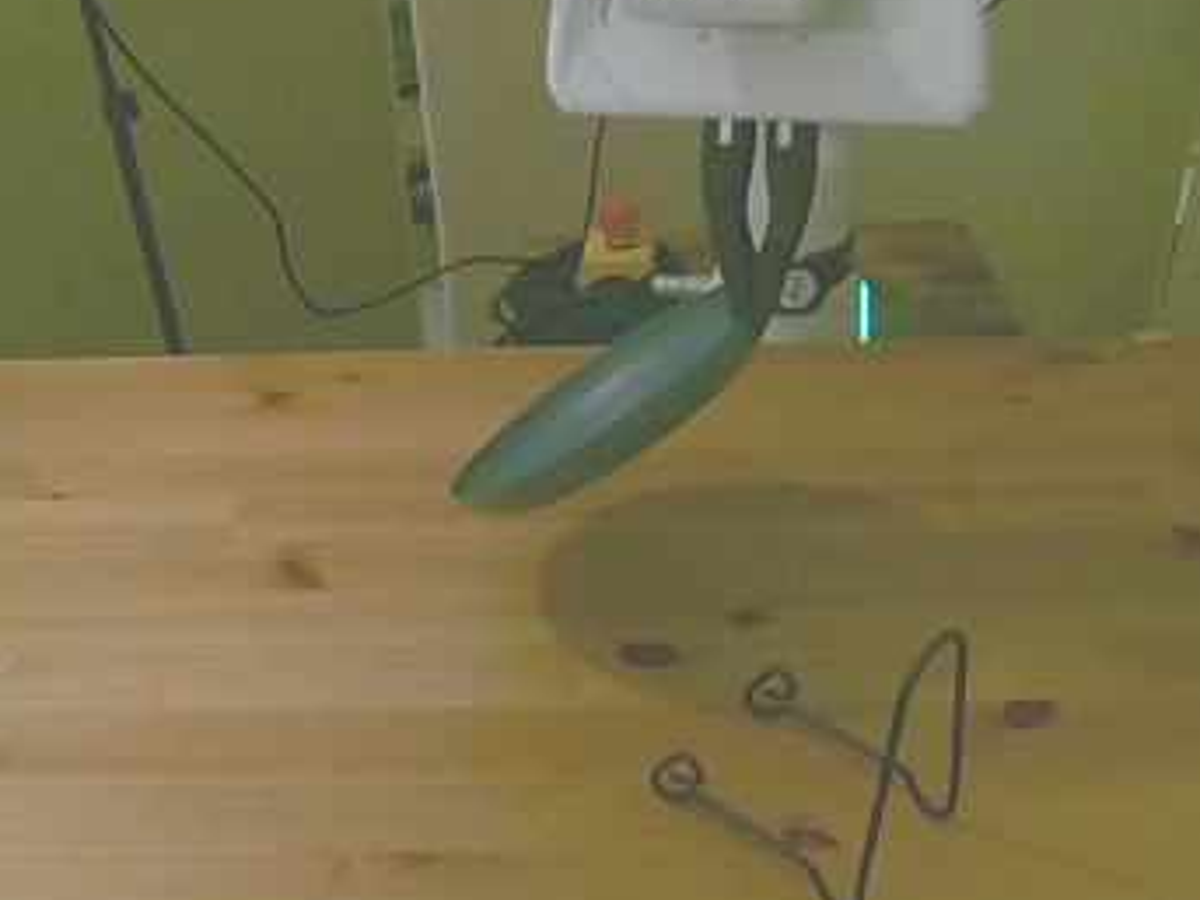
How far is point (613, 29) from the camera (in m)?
0.612
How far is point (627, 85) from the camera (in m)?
0.617
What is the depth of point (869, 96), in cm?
57.6
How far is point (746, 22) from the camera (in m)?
0.588
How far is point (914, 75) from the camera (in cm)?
56.7
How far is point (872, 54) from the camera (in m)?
0.571
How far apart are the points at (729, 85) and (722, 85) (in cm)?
0.3
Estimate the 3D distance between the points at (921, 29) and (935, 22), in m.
0.006
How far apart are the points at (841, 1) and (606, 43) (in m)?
0.108
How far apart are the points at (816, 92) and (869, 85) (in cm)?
2.3
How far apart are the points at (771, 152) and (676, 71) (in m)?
0.056
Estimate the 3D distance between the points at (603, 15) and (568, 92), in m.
0.039
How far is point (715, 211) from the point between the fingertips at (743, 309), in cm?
5.0
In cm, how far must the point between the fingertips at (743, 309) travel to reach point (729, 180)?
6.3
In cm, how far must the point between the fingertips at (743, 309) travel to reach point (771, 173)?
6.8
